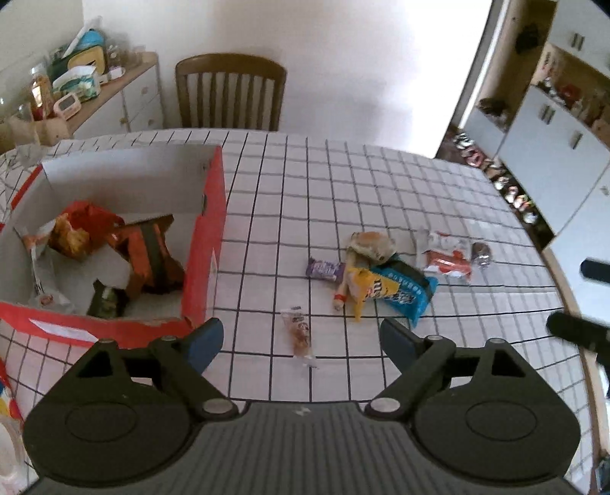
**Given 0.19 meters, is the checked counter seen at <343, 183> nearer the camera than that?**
No.

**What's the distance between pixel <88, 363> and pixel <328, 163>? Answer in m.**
Best guess: 0.449 meters.

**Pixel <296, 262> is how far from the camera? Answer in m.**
Depth: 0.326 meters.

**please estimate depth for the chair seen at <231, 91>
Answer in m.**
Estimated at 0.924 meters.

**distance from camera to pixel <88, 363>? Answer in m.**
About 0.065 meters from the camera.

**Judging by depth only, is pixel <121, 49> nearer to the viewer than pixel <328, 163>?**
No.

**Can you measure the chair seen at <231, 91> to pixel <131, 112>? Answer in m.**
My estimate is 0.385 meters.

